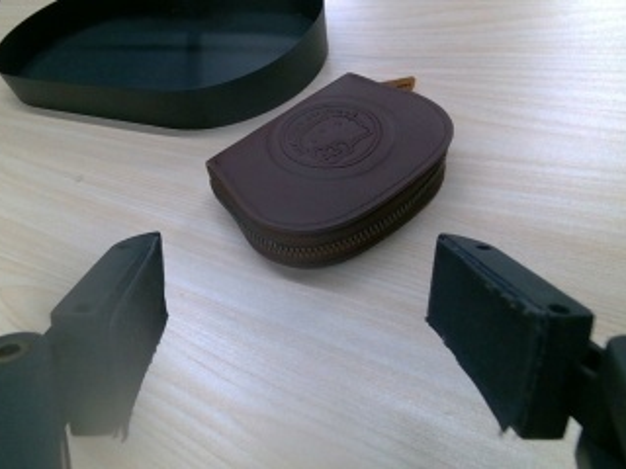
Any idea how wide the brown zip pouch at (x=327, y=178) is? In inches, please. 4.3 in
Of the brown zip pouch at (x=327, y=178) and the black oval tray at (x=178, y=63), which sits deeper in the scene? the black oval tray
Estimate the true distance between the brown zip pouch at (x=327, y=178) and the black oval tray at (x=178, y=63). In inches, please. 8.1 in
